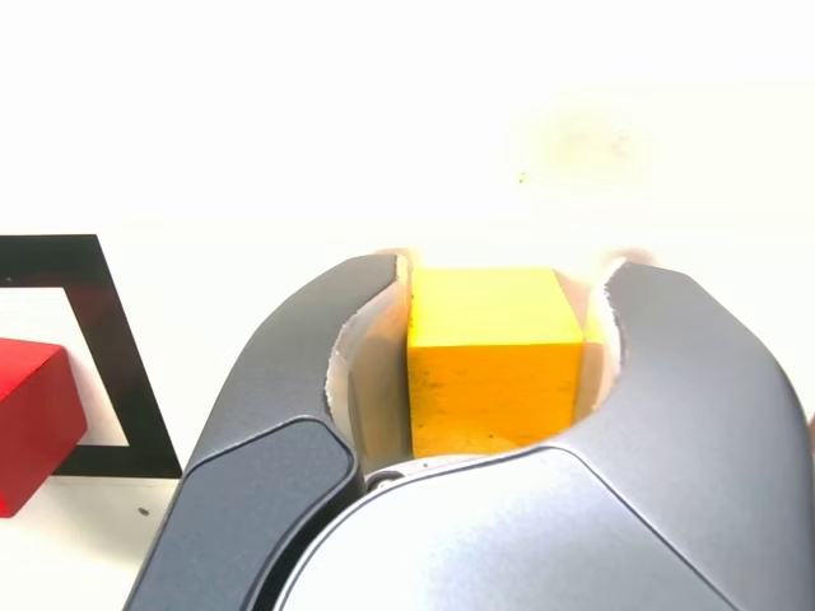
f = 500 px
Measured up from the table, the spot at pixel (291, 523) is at 9.6 centimetres.
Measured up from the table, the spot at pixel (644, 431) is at 8.6 centimetres.
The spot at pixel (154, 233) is 0.0 centimetres above the table.
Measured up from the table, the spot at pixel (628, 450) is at 8.9 centimetres.
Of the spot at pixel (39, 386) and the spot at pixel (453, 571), the spot at pixel (39, 386) is lower.
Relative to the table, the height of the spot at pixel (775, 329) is 0.0 centimetres.
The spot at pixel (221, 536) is 9.8 centimetres above the table.
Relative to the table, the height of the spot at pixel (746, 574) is 10.3 centimetres.
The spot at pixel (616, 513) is 9.7 centimetres above the table.
